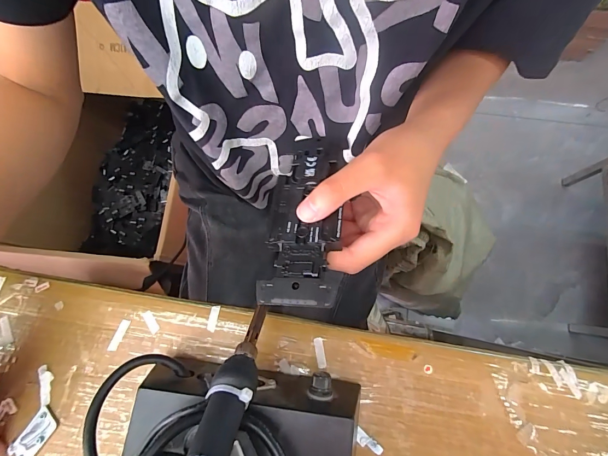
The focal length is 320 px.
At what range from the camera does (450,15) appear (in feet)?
0.688

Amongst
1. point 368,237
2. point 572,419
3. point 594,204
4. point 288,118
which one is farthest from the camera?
point 594,204

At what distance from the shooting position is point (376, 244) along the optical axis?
0.190 meters

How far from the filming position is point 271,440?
0.159m

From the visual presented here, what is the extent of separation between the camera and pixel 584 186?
103.8cm

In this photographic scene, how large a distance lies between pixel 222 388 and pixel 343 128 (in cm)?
23.5

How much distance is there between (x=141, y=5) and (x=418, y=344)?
11.88 inches

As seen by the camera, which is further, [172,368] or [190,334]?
[190,334]

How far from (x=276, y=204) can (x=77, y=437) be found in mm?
208

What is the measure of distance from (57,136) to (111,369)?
0.202 metres

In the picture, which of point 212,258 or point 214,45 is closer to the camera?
point 214,45

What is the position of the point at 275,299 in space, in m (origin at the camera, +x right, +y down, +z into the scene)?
(-0.016, 0.041, 0.183)

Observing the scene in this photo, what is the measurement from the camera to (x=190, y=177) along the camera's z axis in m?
0.461

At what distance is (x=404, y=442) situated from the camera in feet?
0.711

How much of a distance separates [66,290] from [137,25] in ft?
0.652

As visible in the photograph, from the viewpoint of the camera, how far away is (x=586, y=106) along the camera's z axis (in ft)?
3.770

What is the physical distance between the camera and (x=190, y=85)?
0.881 ft

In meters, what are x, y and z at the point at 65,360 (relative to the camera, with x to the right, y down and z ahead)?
(-0.170, 0.094, 0.230)

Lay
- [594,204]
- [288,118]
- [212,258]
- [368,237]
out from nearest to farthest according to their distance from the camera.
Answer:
[368,237], [288,118], [212,258], [594,204]

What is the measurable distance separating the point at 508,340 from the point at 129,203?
3.973 feet

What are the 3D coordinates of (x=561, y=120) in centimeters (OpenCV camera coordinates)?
(93.8, -39.4, 117.7)

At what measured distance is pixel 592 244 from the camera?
3.307 feet

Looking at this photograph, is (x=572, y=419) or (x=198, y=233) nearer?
(x=572, y=419)
